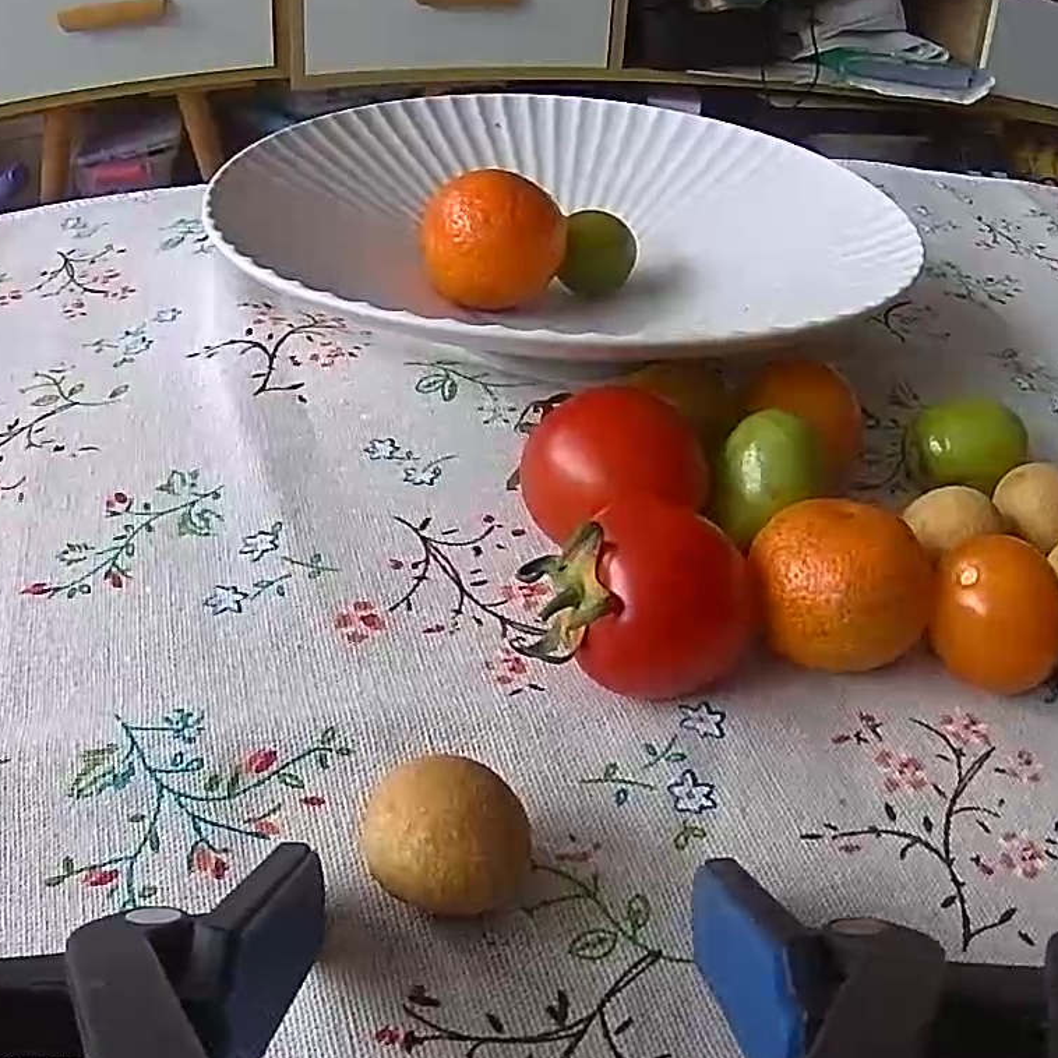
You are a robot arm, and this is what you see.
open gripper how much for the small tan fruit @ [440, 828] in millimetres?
25mm
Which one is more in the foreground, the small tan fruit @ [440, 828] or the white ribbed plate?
the small tan fruit
